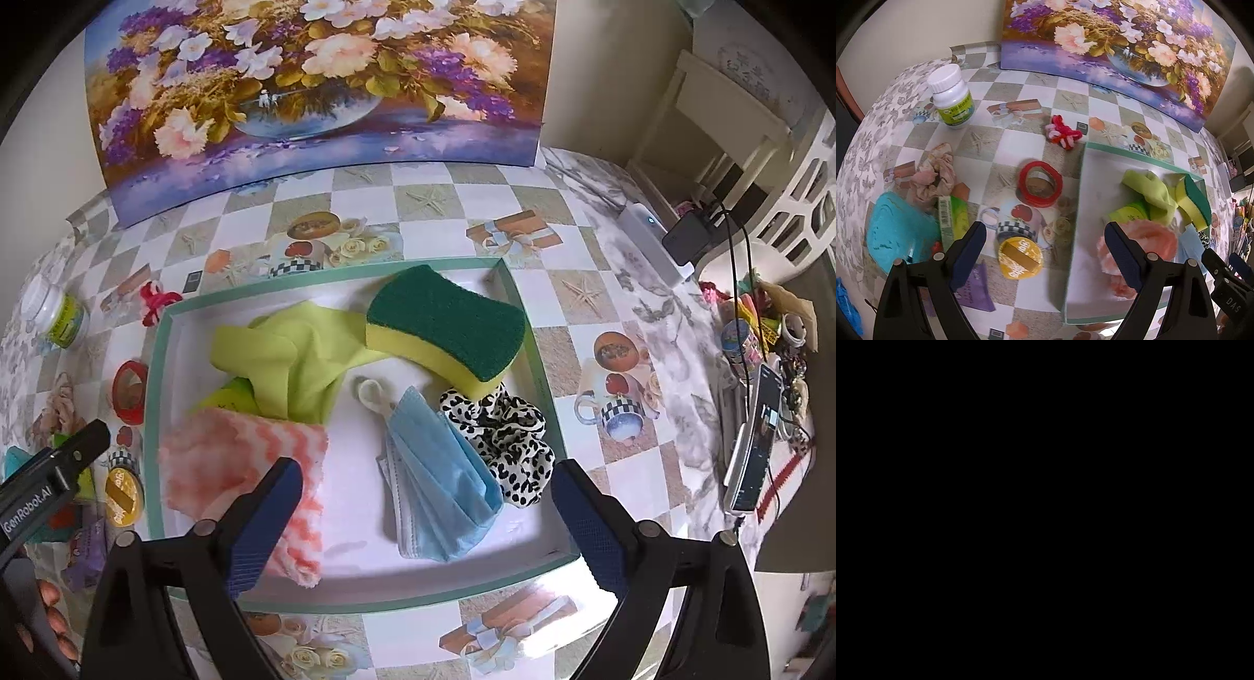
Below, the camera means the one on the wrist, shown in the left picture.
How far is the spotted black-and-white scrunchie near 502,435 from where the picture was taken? I'd say 191 mm.
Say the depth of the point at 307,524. Roughly 174 mm from the viewpoint.
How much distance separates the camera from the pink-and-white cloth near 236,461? 147 mm.
